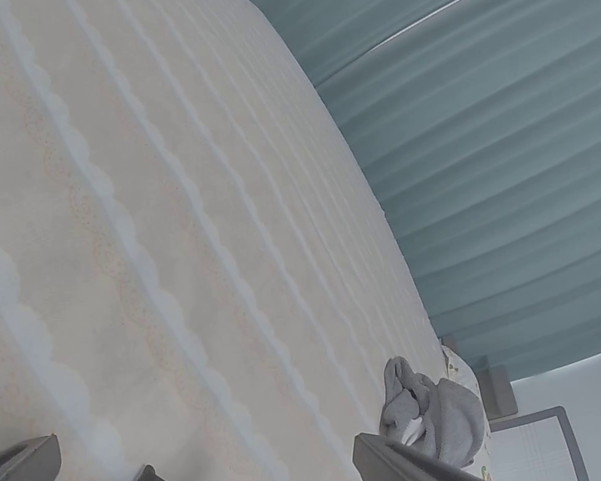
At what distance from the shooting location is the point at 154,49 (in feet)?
0.949

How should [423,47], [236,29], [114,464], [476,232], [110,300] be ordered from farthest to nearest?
[476,232], [423,47], [236,29], [110,300], [114,464]

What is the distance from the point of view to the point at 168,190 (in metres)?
0.214

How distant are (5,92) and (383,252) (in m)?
0.811

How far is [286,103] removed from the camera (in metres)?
0.652

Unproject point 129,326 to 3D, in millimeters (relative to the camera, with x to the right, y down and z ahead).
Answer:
(-84, 42, 142)

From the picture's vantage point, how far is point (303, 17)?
4.559ft

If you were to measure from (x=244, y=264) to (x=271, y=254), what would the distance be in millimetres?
49

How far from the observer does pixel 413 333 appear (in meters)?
0.809

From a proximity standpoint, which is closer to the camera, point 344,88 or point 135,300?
point 135,300

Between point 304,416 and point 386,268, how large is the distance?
59.5cm

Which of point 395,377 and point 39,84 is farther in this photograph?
point 395,377

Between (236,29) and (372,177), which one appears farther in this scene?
(372,177)

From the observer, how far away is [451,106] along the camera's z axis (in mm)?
1333

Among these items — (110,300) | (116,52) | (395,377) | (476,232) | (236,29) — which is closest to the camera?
(110,300)

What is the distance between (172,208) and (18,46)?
0.155 metres

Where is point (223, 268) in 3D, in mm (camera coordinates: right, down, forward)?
(-55, 20, 231)

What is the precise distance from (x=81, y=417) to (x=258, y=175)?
0.973ft

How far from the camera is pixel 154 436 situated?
0.415 feet

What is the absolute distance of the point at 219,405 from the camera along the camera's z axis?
0.565 feet

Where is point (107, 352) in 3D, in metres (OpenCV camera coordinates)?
(-0.087, 0.051, 0.125)

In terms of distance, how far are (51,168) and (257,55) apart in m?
0.627

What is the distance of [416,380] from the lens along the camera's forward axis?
0.482 meters
